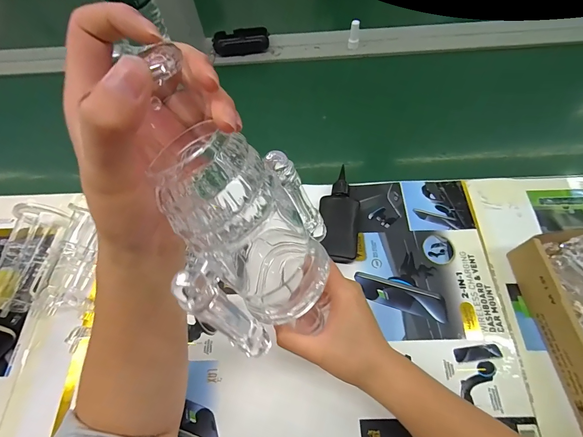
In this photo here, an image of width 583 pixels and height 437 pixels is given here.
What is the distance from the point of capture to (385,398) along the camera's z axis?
0.259 m

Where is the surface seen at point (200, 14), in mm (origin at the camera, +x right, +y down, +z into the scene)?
(-421, -949, 1418)

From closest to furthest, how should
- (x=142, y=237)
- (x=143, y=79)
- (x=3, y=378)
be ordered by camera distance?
(x=143, y=79) < (x=142, y=237) < (x=3, y=378)

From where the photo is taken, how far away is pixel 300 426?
330mm

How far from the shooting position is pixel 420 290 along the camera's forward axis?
385mm

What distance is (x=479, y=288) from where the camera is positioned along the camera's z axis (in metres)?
0.383

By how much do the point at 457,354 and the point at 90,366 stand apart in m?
0.369

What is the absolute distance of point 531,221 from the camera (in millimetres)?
418

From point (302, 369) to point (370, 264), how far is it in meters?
0.155

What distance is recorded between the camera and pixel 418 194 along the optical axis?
44.5 centimetres

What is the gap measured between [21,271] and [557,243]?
2.150ft

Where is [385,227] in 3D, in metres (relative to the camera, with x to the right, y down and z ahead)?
(0.132, 0.013, 0.425)

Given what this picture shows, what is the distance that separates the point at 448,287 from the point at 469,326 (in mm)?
49

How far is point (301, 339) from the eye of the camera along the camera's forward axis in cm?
25.6

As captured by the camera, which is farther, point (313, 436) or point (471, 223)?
point (471, 223)

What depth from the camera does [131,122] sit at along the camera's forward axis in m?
0.119

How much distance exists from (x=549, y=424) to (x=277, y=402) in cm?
28.4

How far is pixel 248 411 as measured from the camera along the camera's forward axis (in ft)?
1.104

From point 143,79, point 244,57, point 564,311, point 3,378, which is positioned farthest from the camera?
point 244,57

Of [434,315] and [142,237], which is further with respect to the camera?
[434,315]

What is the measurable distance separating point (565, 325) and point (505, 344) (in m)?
0.062

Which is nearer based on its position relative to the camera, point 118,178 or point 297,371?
point 118,178

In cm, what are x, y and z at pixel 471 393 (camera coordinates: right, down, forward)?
(19.7, 19.1, 33.4)
